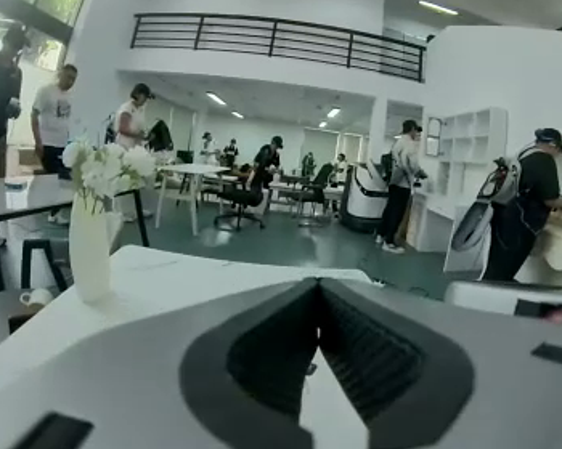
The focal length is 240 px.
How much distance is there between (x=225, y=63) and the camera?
11.964 ft

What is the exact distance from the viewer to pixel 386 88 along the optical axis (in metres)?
3.496

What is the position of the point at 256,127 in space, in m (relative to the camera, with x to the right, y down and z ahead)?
(-0.811, -2.911, 6.963)

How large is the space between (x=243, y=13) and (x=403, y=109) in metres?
3.687

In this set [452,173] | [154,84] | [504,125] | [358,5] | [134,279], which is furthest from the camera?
[154,84]

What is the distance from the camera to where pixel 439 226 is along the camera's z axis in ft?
9.075

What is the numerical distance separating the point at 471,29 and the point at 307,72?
106.53 inches

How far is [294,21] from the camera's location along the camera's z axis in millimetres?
3379

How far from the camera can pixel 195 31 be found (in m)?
3.624

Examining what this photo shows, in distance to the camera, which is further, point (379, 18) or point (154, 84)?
point (154, 84)

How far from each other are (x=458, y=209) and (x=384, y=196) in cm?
119.1

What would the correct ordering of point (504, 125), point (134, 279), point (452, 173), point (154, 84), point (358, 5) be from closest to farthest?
point (134, 279) < point (504, 125) < point (452, 173) < point (358, 5) < point (154, 84)

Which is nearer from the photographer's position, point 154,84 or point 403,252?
point 403,252

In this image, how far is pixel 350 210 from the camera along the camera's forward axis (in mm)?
3557

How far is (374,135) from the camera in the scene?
3756mm

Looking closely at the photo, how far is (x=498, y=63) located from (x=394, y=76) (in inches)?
82.61

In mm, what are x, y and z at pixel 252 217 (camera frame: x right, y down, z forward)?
(-393, -95, 3437)

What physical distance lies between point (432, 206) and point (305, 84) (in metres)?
2.843

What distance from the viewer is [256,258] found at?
7.772ft

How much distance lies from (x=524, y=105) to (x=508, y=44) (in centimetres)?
80.6

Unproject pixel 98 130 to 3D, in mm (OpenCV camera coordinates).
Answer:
(-3572, -1583, 3932)

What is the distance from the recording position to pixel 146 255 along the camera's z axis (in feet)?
2.161

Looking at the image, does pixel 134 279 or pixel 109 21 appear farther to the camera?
pixel 109 21
